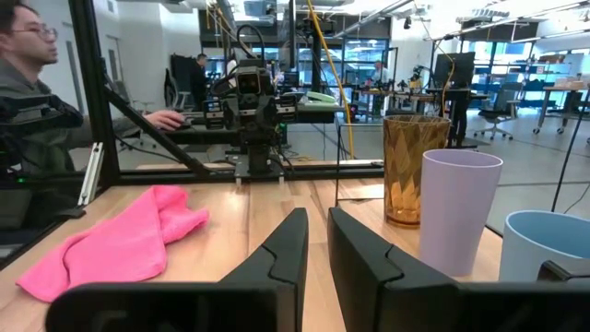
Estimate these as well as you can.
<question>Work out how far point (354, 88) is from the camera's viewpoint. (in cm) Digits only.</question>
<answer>539</answer>
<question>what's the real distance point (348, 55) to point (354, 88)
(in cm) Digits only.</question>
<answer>83</answer>
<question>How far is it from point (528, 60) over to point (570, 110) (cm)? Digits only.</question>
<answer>107</answer>
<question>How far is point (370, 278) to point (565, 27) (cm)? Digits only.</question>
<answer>697</answer>
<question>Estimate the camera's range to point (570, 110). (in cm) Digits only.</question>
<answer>473</answer>
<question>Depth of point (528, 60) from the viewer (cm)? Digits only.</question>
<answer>509</answer>
